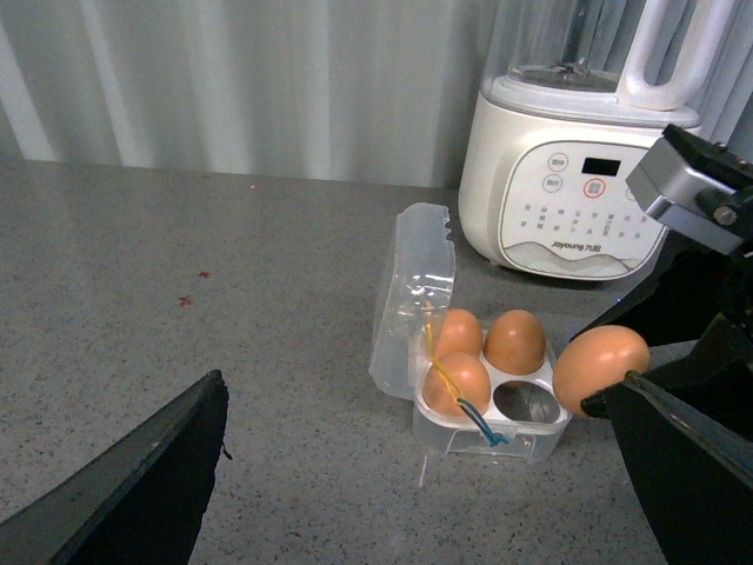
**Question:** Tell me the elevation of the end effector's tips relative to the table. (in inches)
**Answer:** 6.8 inches

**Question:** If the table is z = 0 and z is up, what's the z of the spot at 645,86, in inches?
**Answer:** 7.6 inches

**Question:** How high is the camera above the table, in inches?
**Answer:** 9.6 inches

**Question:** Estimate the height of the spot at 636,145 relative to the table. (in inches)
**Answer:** 6.1 inches

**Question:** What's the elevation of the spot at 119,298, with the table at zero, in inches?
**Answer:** 0.0 inches

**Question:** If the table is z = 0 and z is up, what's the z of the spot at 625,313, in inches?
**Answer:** 4.3 inches

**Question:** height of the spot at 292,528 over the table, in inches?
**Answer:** 0.0 inches

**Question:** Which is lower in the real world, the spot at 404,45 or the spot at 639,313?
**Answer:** the spot at 639,313

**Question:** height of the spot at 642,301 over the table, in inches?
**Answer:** 4.8 inches

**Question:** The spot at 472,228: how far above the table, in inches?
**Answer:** 1.8 inches

